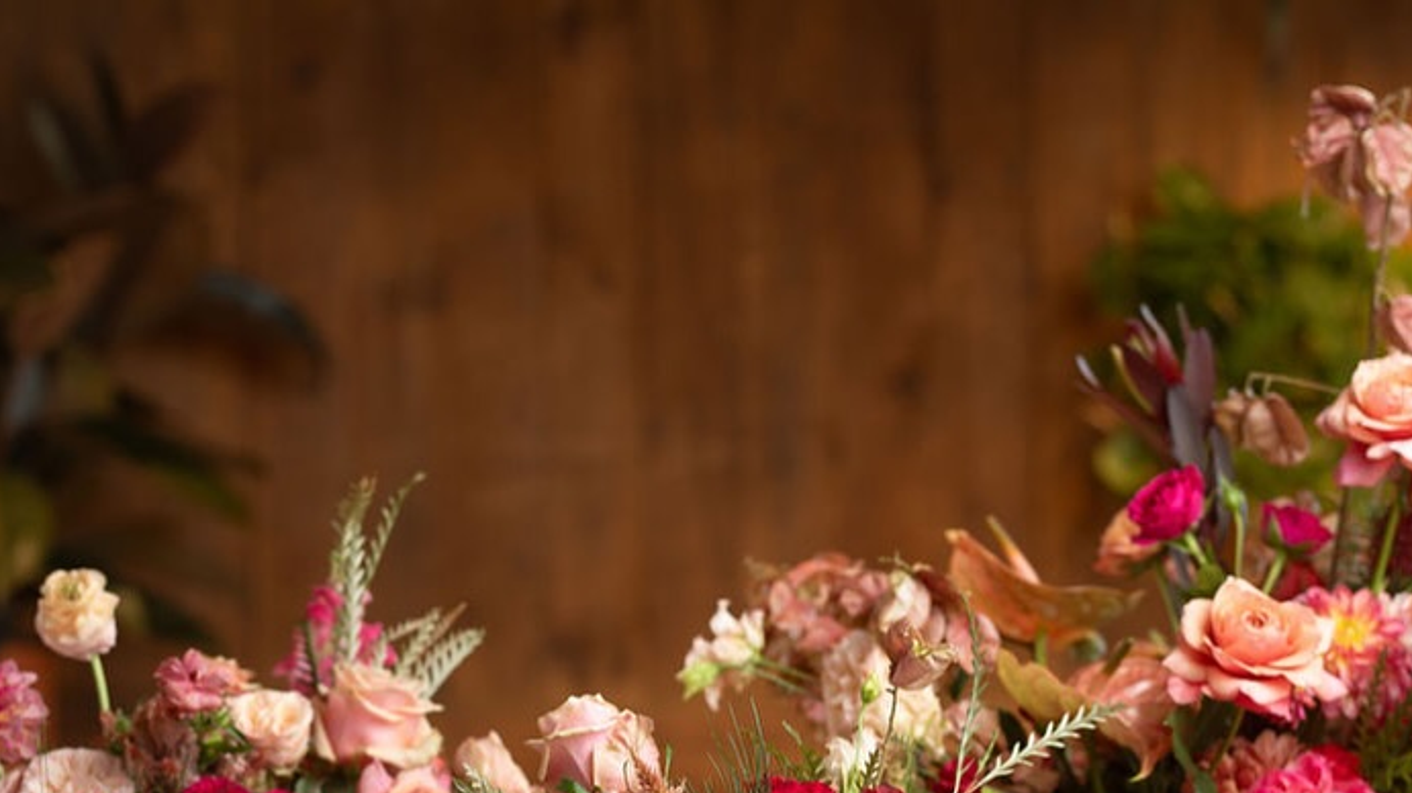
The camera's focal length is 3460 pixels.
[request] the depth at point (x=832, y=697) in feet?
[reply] I'd estimate 7 ft.
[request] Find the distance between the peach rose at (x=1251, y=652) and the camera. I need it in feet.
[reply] It's 7 ft away.
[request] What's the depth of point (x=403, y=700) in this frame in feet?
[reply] The depth is 7 ft.
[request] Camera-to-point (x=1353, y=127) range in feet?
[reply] Around 7 ft.
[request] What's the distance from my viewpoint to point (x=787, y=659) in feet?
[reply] Its depth is about 7 ft.
